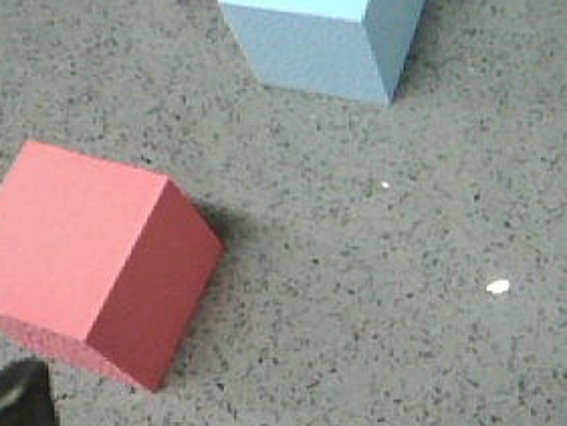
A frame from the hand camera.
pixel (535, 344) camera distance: 13.6in
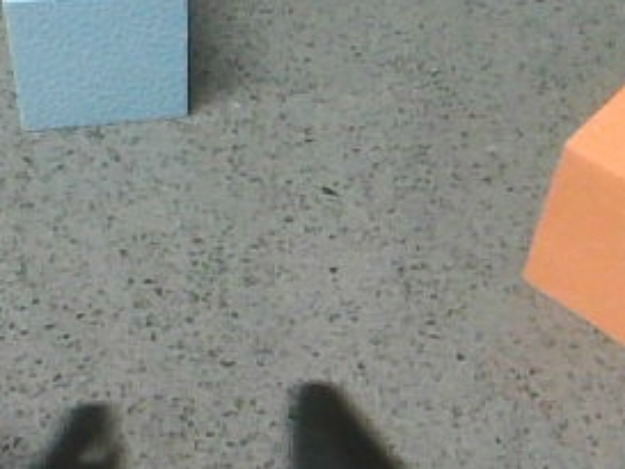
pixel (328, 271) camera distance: 14.4in
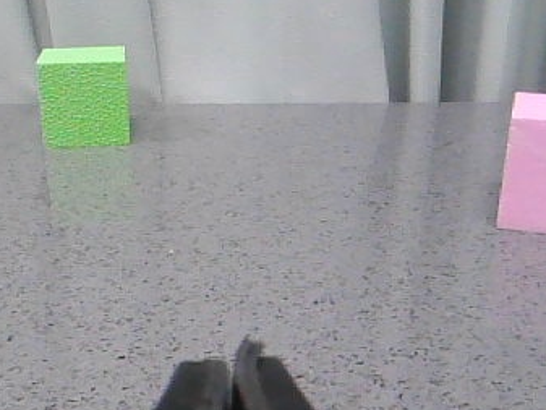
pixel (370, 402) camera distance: 10.9in
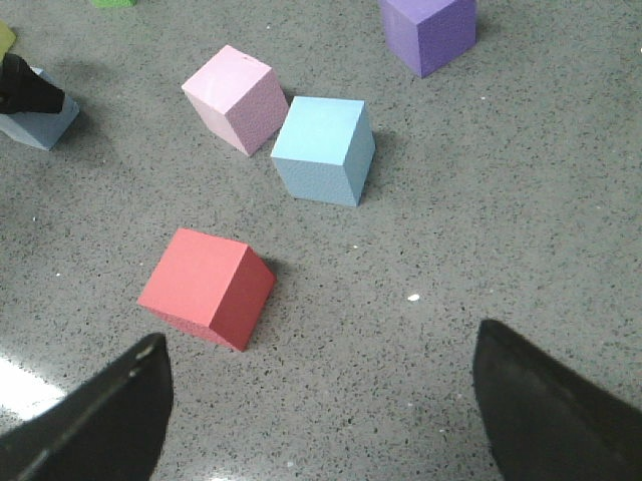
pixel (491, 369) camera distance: 4.2in
